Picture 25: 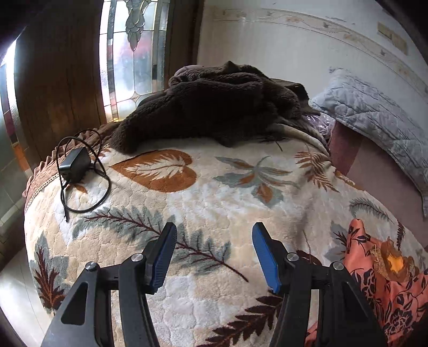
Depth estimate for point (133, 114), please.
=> 27.7 centimetres
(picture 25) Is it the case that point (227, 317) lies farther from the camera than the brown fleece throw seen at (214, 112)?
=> no
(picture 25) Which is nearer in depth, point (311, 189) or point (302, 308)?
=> point (302, 308)
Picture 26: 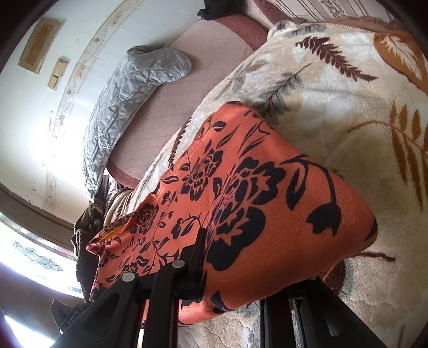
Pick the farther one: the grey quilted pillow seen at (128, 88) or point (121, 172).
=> point (121, 172)
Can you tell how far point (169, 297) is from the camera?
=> 5.5 centimetres
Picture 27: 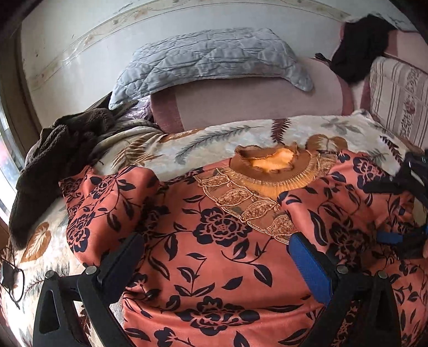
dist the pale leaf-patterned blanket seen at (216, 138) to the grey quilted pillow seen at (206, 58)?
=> 23.1 centimetres
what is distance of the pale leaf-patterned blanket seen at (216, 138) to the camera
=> 42.3 centimetres
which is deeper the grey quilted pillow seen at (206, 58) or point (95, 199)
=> the grey quilted pillow seen at (206, 58)
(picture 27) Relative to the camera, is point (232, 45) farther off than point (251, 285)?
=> yes
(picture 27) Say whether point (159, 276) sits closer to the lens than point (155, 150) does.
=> yes
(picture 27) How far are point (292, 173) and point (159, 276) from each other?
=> 26.3 centimetres
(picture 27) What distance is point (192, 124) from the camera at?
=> 53.4 centimetres
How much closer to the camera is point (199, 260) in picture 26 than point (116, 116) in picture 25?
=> 59.1 centimetres
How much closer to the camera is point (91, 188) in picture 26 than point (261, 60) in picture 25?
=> 14.3 centimetres
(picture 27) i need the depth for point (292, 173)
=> 27.5 centimetres
